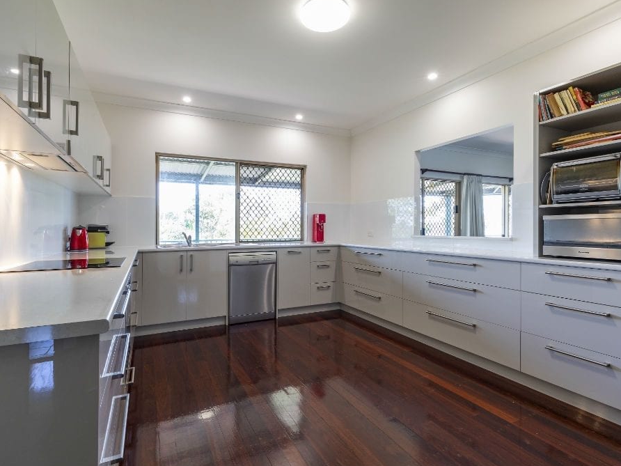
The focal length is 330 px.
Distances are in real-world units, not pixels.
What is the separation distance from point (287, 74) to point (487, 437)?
10.0 ft

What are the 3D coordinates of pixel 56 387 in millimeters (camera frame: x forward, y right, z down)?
(724, -563, 341)

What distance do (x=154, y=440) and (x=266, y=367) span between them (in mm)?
978

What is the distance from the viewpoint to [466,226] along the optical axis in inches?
209

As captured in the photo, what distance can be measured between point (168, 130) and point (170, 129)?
25 millimetres

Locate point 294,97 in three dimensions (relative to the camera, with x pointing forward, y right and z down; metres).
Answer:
(3.64, -0.18, -1.48)

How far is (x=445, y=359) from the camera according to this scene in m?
2.72

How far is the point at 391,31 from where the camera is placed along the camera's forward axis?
245 cm

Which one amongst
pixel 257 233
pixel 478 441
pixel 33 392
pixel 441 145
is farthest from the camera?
pixel 257 233

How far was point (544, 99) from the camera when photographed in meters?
2.31

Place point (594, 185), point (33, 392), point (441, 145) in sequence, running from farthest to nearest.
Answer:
point (441, 145)
point (594, 185)
point (33, 392)

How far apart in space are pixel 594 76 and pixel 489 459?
2242 mm

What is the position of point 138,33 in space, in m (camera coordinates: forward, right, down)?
(2.40, -1.26, -1.46)

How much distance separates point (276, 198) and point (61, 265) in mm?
2860

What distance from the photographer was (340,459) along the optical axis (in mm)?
1536

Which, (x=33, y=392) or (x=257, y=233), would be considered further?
(x=257, y=233)

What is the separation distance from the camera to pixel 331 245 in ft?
13.6

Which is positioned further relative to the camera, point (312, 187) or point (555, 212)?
point (312, 187)

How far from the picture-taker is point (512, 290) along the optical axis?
229cm

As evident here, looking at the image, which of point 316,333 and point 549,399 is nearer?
point 549,399

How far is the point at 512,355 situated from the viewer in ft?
7.52

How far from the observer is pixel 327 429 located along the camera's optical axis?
1760mm

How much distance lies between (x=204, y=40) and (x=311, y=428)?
272cm
